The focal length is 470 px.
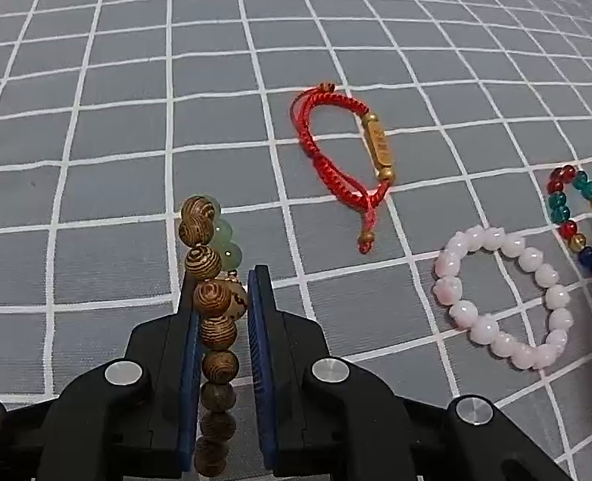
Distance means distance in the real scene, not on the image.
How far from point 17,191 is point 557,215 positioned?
275 mm

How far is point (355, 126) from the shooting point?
23.7 centimetres

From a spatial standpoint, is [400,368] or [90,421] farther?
[400,368]

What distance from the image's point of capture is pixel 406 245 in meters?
0.203

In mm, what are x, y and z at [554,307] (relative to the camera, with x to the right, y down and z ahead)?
(123, 35, 196)

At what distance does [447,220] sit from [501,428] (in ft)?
0.517

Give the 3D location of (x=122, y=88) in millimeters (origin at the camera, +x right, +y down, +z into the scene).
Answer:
(-92, -80, 226)

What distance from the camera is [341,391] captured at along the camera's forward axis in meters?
0.075

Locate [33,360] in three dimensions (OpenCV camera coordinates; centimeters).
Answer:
(-9.2, 4.7, 14.6)

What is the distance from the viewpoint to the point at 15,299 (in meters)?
0.156

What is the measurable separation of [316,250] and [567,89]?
10.08 inches

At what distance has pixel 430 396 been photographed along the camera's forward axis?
6.68 inches

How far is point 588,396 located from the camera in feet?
0.592

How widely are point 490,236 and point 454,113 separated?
9.0 centimetres

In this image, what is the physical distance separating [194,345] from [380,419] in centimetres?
4.0

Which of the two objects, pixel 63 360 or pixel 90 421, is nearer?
pixel 90 421

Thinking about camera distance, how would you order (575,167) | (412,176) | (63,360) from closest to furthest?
(63,360) < (412,176) < (575,167)

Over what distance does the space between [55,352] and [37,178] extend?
85 mm

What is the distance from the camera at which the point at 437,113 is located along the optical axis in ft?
0.837

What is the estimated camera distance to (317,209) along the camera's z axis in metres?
0.205

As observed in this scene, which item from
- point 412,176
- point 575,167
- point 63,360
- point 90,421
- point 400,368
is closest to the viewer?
point 90,421

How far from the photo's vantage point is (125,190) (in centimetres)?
19.2

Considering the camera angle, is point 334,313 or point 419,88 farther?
point 419,88
